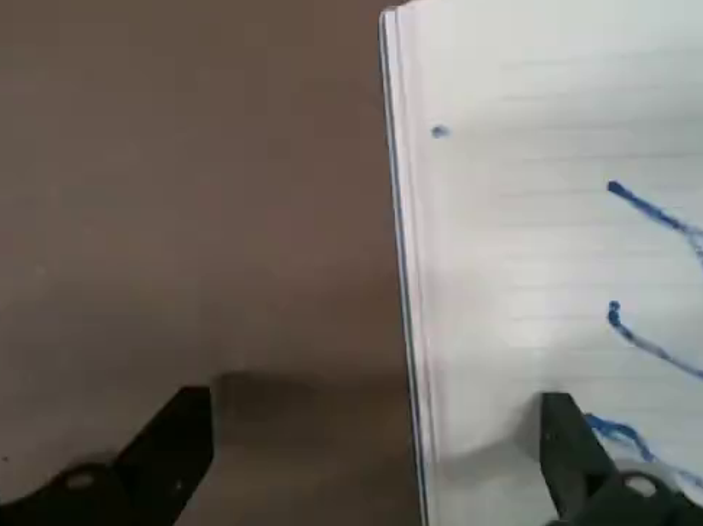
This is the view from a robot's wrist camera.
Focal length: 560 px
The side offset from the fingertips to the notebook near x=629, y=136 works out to 6.2 cm right.
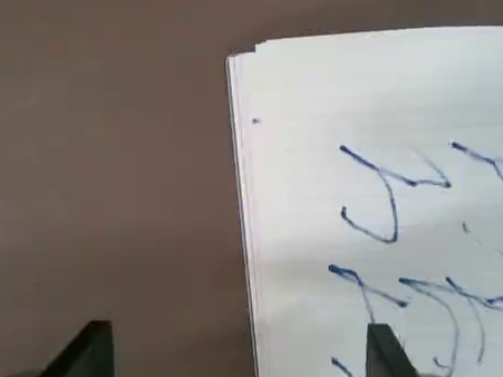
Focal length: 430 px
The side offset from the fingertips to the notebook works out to 8.9 cm right.
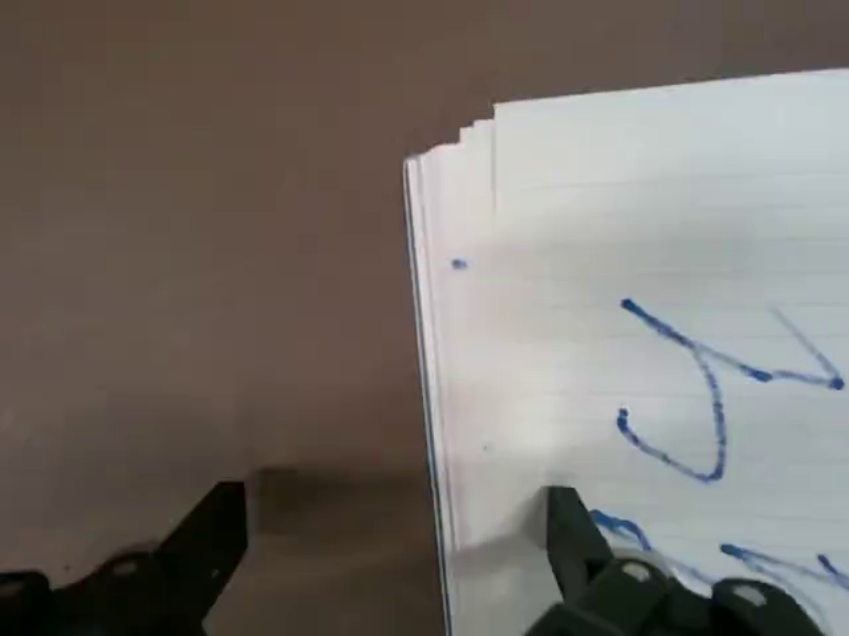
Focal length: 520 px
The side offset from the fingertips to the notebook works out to 6.2 cm right.
